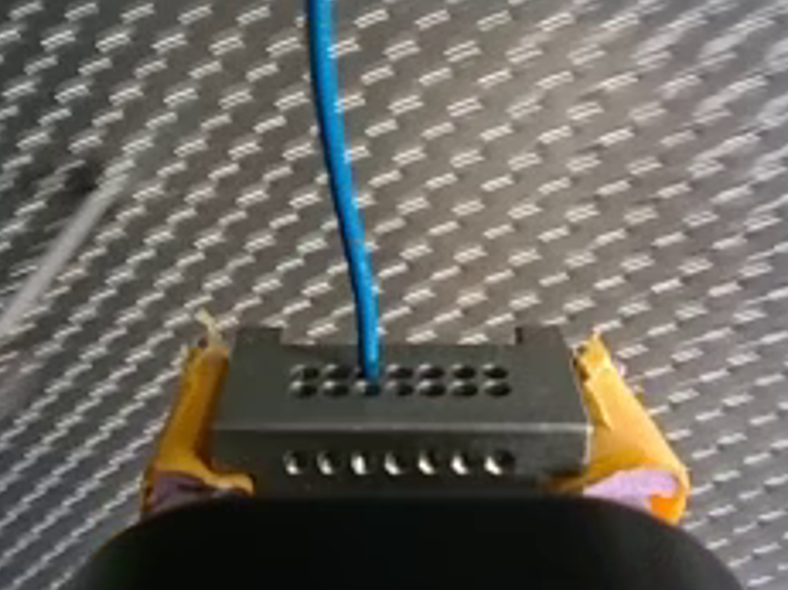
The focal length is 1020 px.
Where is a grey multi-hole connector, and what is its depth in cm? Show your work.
Location: (472, 421)
Edge pixels: (220, 410), (585, 410)
Size in the image = 585 - 220 = 365 px
True size ~ 4.0 cm
Depth = focal length * true size / size in the image = 1020 * 4.0 / 365 = 11.2 cm
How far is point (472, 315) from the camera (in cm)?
39.4
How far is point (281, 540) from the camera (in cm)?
7.8
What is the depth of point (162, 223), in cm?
39.3
